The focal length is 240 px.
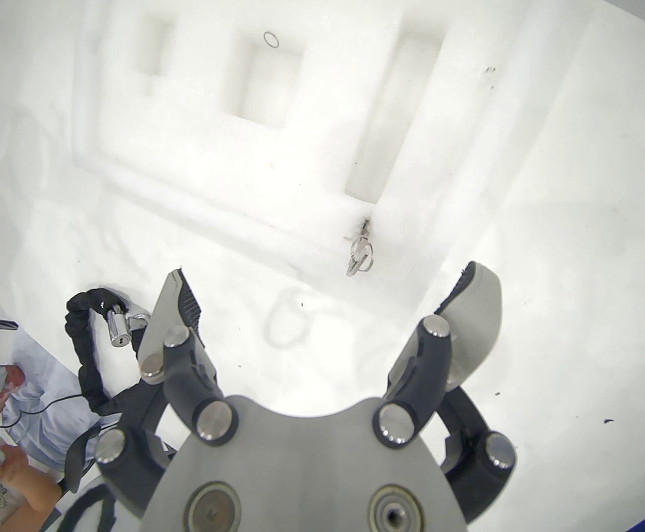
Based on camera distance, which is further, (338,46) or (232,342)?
(232,342)

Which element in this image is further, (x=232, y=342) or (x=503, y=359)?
(x=232, y=342)

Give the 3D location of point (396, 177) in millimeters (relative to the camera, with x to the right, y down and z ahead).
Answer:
(48, -46, 142)

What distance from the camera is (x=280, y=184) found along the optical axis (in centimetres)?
16.2

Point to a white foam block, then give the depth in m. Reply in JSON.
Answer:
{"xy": [201, 125], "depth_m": 0.167}

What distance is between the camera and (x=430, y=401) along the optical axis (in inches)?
2.52

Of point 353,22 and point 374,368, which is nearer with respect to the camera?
point 353,22

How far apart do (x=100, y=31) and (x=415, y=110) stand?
0.25 meters

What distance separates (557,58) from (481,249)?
123mm

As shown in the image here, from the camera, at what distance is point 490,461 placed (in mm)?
61

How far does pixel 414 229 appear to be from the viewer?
145 mm

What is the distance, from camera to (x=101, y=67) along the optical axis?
0.18 metres

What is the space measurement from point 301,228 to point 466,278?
10.4 cm

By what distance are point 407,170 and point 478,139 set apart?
0.04 m

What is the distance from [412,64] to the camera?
127 millimetres

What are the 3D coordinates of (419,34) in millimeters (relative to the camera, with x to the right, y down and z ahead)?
(57, -119, 122)

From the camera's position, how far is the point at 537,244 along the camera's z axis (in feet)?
0.50

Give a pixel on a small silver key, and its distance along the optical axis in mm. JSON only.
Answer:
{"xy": [360, 254], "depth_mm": 152}

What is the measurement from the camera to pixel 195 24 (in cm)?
15.3
